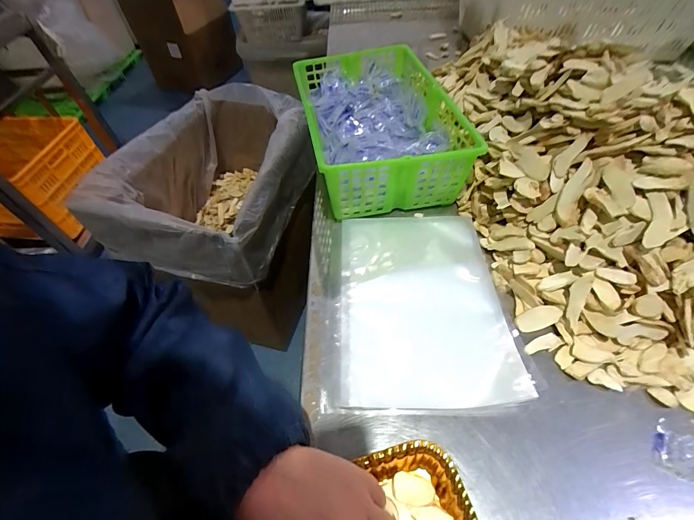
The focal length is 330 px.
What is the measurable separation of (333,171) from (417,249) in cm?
14.7

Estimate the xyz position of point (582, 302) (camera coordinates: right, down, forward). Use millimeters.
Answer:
(253, 46, 354)

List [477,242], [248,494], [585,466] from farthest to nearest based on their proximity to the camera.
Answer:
[477,242]
[585,466]
[248,494]

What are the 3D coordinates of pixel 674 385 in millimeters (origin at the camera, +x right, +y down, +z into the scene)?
(324, 124, 327)

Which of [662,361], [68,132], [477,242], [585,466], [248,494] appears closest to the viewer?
[248,494]

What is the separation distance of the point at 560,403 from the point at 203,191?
3.969 feet

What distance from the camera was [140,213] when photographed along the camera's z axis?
0.725m

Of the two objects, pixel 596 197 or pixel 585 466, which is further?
pixel 596 197

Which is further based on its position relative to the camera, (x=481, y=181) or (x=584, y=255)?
(x=481, y=181)

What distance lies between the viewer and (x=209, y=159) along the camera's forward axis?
1.193 m

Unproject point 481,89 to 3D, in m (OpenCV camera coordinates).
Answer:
(0.216, -0.274, 0.530)

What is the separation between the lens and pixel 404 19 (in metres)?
0.954

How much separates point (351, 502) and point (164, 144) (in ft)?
3.450

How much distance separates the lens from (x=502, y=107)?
0.483 m

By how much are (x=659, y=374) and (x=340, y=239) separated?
378 mm

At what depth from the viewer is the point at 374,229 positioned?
0.471 metres

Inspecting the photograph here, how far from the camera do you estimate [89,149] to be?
159.1 centimetres

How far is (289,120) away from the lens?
0.935 meters

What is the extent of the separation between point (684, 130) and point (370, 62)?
46.4cm

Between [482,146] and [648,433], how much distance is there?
13.26 inches

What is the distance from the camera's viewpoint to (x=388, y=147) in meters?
0.504

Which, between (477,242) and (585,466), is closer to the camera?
(585,466)

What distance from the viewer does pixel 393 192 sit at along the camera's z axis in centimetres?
45.5
